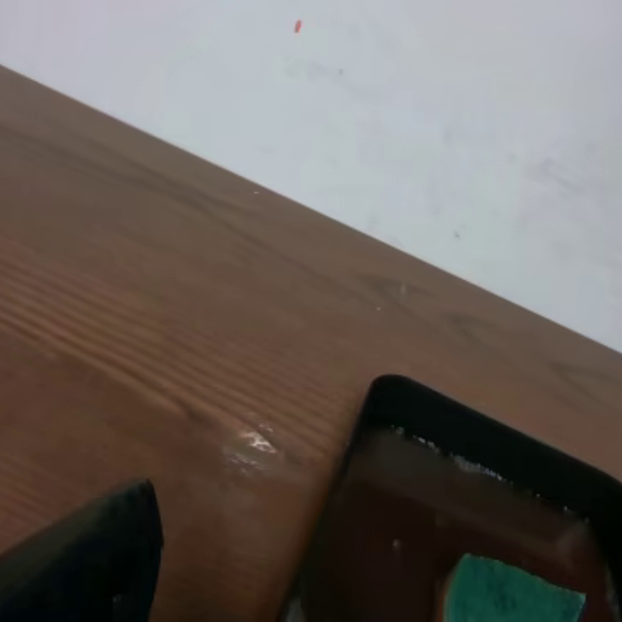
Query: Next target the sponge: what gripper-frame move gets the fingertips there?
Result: 6.1 cm right, then 16.5 cm down, then 10.9 cm forward
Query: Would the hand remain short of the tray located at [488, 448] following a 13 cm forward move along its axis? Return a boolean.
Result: true
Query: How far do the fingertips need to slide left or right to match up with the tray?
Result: 6.4 cm right
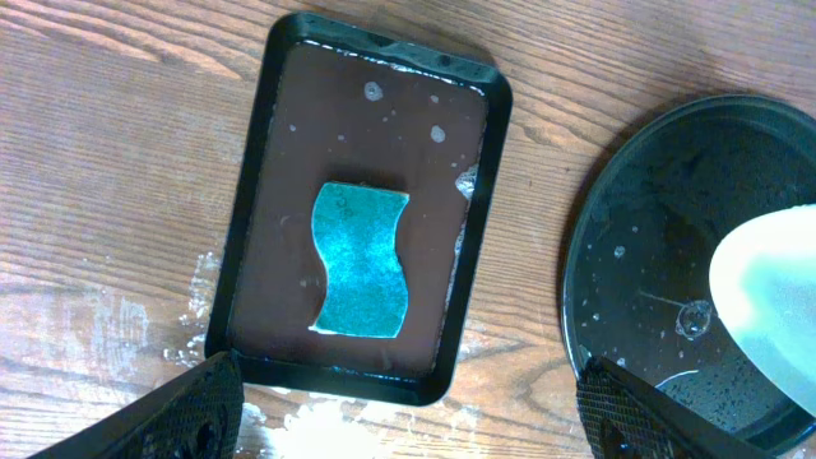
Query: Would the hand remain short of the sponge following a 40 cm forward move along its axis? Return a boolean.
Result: false
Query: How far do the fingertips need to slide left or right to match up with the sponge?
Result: 3.8 cm left
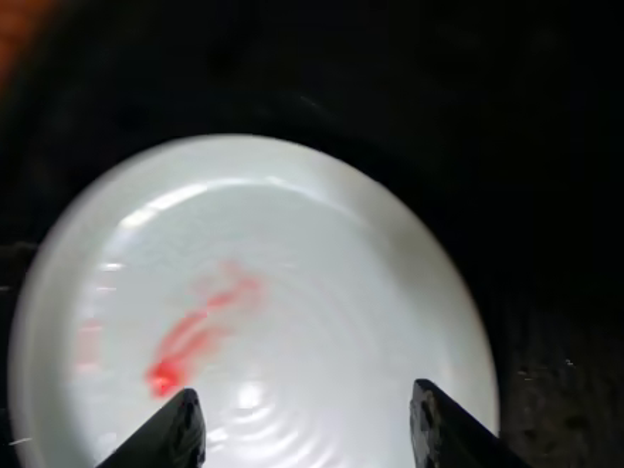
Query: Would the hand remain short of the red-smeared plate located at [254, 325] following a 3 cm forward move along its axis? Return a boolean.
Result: true
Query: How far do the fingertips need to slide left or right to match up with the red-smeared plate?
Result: 1.5 cm left
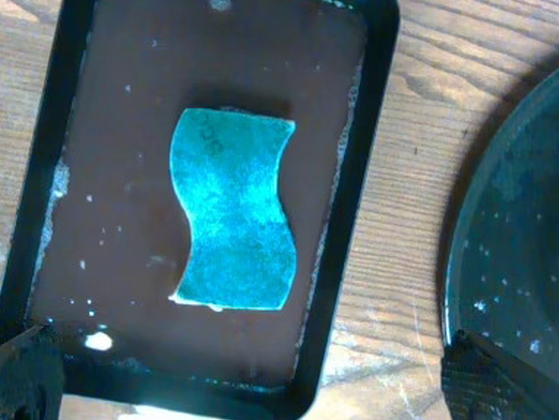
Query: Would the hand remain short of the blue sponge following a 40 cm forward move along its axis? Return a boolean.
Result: false
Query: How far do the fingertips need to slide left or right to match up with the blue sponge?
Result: 1.2 cm left
